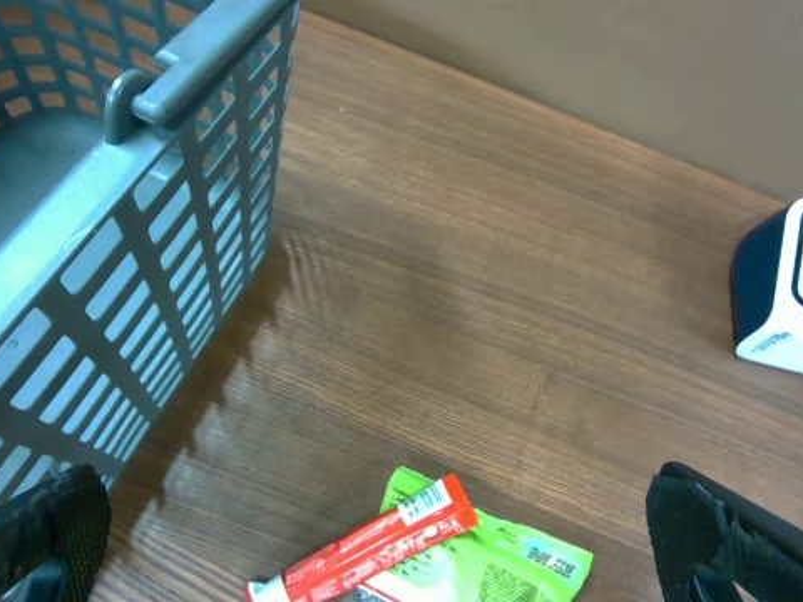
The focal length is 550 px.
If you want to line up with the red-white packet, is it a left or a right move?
right
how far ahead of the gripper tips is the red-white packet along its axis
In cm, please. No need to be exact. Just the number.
17
